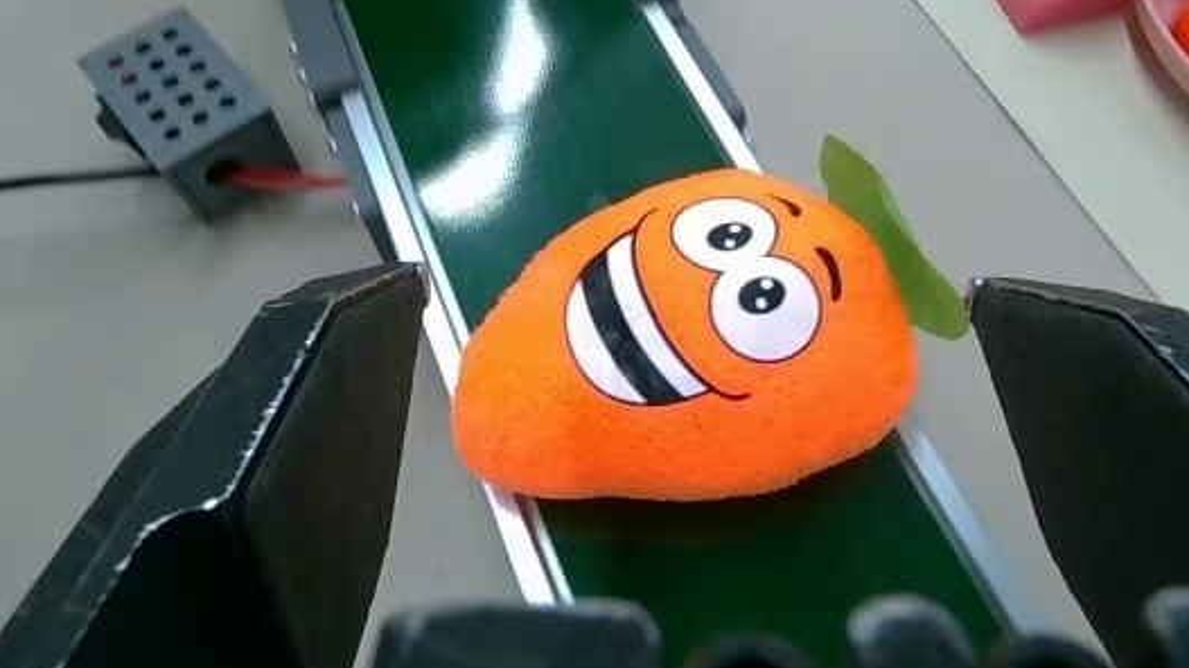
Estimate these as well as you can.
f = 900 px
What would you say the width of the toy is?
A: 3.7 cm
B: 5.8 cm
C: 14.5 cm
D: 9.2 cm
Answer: D
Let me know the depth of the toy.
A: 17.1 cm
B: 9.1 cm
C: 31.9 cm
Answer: A
